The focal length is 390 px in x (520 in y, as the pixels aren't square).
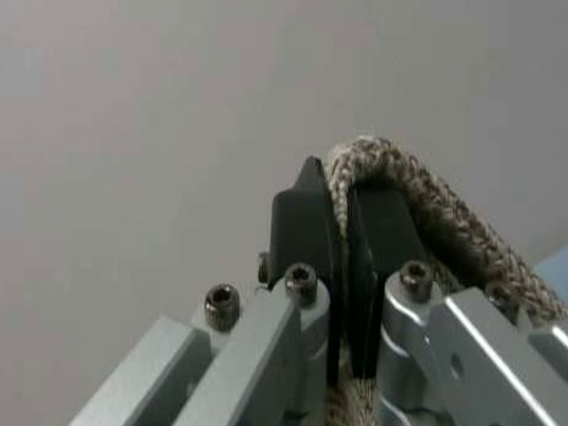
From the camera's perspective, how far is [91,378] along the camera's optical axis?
2.332 feet

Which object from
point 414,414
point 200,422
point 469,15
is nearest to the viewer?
point 200,422

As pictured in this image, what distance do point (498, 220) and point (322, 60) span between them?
0.34 meters

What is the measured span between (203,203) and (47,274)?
11.81 inches

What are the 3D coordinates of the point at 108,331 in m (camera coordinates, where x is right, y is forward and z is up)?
(-0.306, 0.701, -0.155)

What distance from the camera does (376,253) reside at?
10.1cm

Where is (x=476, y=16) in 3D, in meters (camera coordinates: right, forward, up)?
(0.306, 0.604, 0.234)

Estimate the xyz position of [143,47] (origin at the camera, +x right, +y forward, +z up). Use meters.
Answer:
(-0.235, 0.653, 0.208)

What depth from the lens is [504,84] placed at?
610 mm

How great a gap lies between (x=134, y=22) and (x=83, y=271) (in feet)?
1.10

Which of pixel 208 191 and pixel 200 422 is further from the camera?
pixel 208 191

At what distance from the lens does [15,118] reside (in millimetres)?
684

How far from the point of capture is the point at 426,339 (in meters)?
0.09

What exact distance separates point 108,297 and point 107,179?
155 mm

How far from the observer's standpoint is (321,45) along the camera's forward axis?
0.62 metres

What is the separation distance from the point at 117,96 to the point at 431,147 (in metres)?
0.53

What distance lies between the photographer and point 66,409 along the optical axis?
724 mm

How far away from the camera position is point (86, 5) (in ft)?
2.10

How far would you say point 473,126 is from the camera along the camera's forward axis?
2.031ft

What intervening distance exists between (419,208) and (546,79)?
2.041 ft

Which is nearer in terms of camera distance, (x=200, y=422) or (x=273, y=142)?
(x=200, y=422)

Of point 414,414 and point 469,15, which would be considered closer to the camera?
point 414,414

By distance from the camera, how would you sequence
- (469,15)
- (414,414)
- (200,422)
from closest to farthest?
(200,422)
(414,414)
(469,15)
